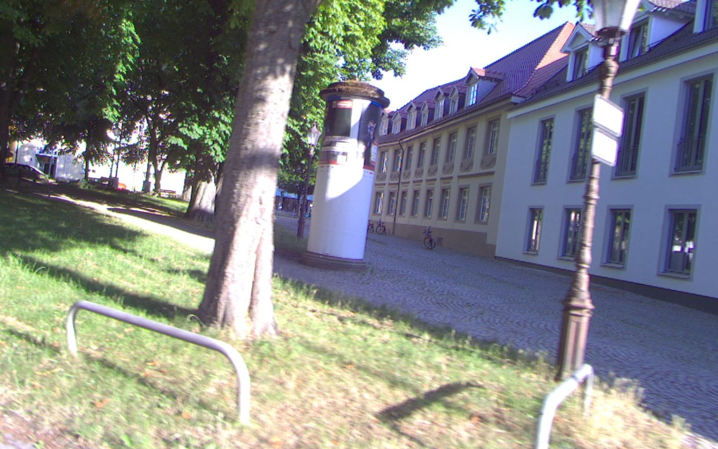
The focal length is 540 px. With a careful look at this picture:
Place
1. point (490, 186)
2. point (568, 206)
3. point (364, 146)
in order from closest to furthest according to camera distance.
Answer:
point (364, 146)
point (568, 206)
point (490, 186)

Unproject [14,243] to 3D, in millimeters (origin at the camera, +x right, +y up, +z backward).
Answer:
(-5672, -304, -8375)

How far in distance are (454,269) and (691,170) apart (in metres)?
7.27

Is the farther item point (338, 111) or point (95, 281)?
point (338, 111)

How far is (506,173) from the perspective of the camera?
2635 cm

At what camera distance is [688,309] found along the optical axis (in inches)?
603

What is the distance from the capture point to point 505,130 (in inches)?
1064

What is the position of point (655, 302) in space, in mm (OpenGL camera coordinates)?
(8424, -2138, -16110)

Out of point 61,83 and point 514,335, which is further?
point 61,83

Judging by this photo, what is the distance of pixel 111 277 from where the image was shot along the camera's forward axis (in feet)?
22.9

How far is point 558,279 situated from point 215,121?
42.5 ft

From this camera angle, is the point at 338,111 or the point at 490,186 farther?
the point at 490,186

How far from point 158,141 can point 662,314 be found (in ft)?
97.6

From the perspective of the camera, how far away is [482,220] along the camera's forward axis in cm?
2867

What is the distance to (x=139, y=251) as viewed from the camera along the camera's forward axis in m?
9.45

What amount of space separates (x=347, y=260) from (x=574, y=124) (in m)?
13.6

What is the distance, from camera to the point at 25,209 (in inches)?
500

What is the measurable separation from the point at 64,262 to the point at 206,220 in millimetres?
9861

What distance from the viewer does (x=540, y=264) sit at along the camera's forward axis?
2272 cm

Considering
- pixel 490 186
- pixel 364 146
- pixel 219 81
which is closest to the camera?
pixel 364 146

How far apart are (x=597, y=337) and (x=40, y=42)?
38.2ft

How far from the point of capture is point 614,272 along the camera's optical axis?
60.8ft

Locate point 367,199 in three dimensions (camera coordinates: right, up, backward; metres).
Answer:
(0.19, 0.57, -12.47)
